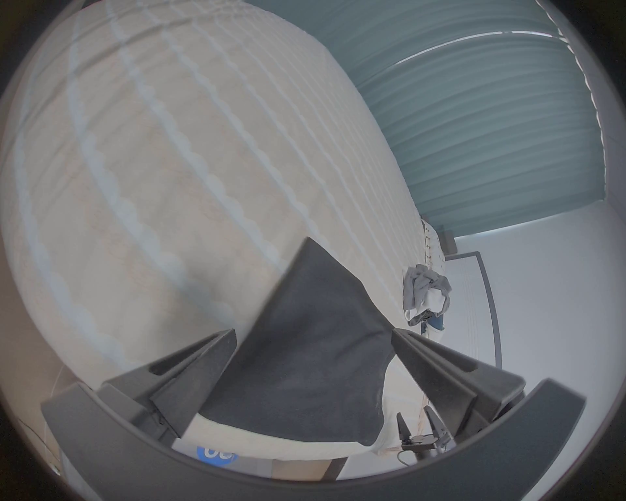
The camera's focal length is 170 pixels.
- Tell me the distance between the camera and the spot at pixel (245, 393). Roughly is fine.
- about 0.11 meters
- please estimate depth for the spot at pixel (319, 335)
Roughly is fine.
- about 0.18 meters
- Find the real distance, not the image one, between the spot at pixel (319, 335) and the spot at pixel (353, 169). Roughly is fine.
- about 0.37 meters
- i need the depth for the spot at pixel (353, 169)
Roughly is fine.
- about 0.38 meters
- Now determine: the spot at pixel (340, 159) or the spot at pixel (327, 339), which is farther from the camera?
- the spot at pixel (340, 159)
